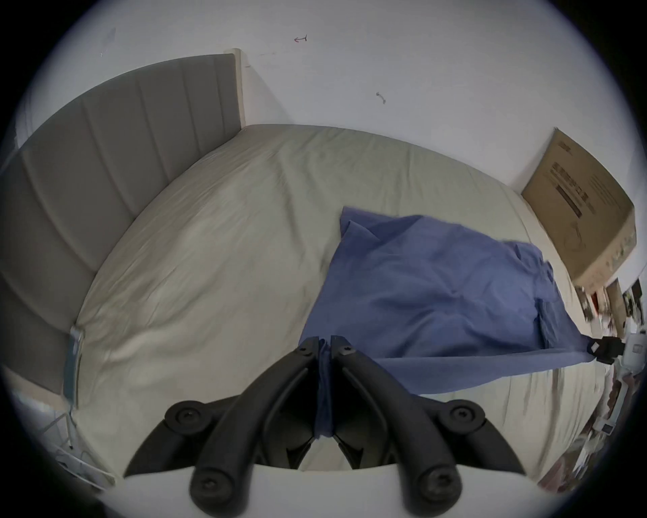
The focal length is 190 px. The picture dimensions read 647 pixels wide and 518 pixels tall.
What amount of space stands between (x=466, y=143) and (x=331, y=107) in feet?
2.007

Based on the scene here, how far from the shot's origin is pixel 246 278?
0.240 meters

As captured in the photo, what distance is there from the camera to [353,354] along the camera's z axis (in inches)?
3.26

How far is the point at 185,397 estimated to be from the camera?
0.460 ft

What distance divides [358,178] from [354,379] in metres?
0.420

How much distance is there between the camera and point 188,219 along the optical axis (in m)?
0.299

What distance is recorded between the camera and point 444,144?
636 mm

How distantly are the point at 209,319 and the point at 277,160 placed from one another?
40.6 cm

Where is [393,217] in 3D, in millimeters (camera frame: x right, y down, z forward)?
(124, -77, 324)

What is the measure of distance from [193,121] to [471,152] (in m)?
1.098

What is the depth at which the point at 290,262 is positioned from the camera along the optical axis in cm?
26.0

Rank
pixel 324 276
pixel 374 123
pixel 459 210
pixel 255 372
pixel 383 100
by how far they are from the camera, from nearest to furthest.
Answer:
pixel 255 372 < pixel 324 276 < pixel 459 210 < pixel 383 100 < pixel 374 123

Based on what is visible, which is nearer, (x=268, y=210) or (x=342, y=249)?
(x=342, y=249)

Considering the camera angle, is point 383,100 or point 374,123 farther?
point 374,123

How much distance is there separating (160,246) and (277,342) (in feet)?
0.889

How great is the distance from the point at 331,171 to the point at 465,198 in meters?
0.386

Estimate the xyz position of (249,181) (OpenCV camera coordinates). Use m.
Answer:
(-0.161, -0.171, 0.376)

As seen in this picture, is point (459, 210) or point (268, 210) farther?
point (459, 210)

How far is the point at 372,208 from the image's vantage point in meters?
0.345

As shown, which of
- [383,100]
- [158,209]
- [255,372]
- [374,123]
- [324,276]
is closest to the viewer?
[255,372]

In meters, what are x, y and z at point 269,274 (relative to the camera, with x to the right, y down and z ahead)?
(-0.072, 0.019, 0.246)

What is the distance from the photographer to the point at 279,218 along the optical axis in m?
0.310

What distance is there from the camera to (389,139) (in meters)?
0.646
